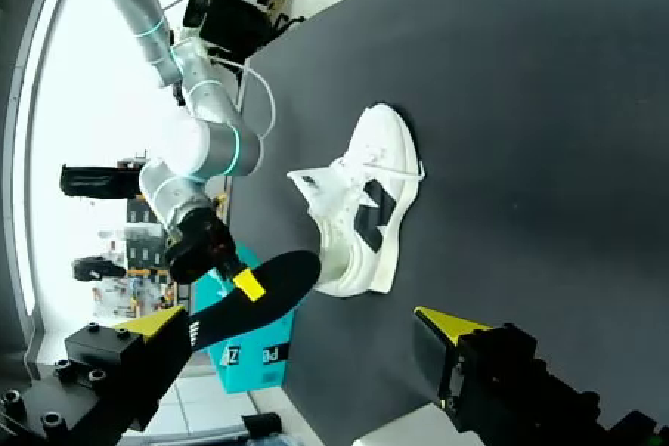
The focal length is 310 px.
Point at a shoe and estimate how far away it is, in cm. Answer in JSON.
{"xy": [361, 195], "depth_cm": 41.3}
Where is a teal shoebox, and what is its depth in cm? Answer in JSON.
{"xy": [250, 361], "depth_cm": 66.5}
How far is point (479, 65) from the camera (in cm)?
32.9
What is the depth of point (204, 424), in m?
2.42
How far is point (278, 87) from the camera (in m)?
0.87
